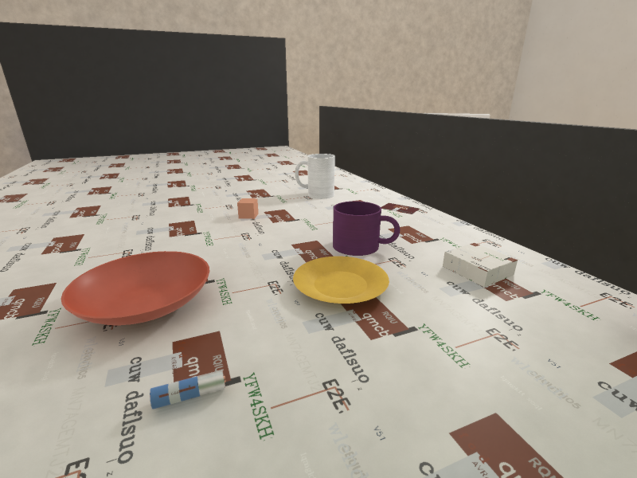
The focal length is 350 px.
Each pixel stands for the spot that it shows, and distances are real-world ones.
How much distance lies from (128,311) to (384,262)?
39.2 centimetres

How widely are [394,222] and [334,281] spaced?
16.6 cm

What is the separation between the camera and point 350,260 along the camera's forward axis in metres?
0.570

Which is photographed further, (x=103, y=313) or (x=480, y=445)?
(x=103, y=313)

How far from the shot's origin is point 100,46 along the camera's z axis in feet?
4.811

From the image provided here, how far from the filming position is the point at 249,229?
0.741 m

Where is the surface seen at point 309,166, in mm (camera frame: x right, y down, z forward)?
(-25, -195, 936)

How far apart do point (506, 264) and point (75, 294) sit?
60.9cm

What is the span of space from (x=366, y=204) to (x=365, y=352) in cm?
33.8

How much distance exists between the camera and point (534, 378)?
35.2 centimetres

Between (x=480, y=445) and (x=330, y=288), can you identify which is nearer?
(x=480, y=445)

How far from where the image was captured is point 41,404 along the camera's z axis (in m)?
0.323

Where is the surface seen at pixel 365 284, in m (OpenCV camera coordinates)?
(0.071, 0.068, 0.518)

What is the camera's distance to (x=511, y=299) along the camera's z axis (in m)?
0.485

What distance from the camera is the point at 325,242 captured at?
67.3 cm

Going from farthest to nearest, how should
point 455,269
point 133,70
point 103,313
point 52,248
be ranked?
point 133,70 → point 52,248 → point 455,269 → point 103,313

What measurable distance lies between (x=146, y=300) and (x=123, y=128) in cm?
143.7

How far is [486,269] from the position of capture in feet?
1.669

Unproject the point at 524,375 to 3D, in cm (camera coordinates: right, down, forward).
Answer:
(21.2, 14.0, 35.5)

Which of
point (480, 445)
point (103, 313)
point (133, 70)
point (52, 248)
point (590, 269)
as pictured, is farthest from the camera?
point (133, 70)

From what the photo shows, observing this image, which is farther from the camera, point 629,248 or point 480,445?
point 629,248

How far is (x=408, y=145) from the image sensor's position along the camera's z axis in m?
1.254

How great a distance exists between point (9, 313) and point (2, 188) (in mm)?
869
